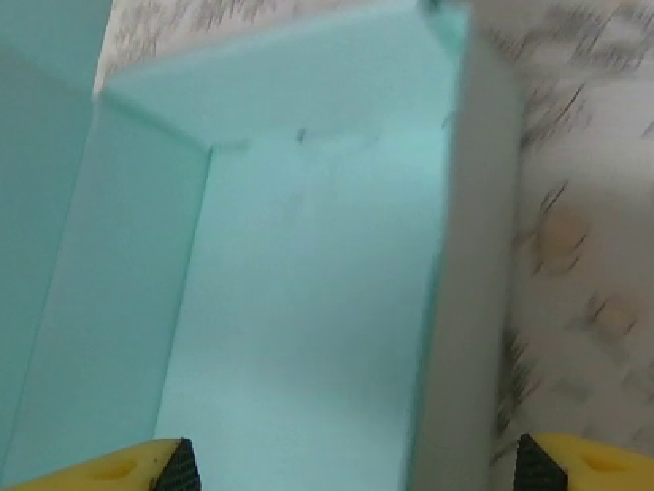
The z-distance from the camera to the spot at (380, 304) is 15 cm.
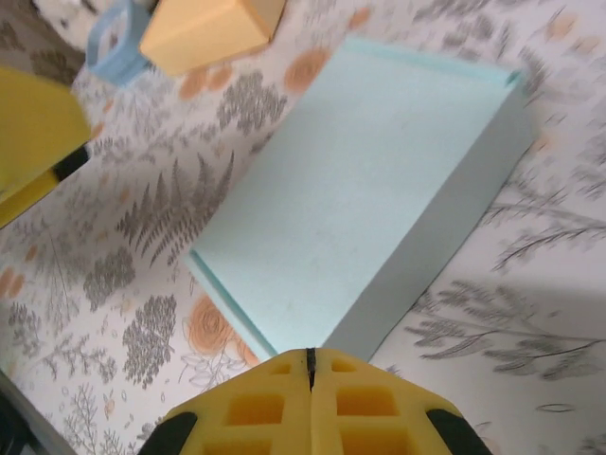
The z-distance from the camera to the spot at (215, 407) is 6 cm.
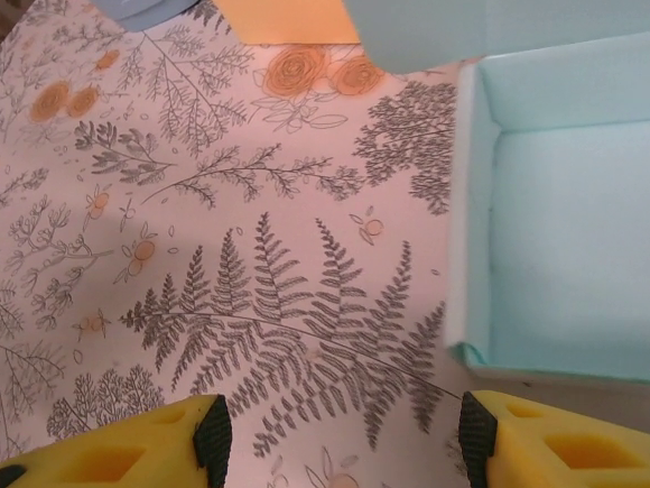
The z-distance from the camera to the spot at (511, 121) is 17 cm.
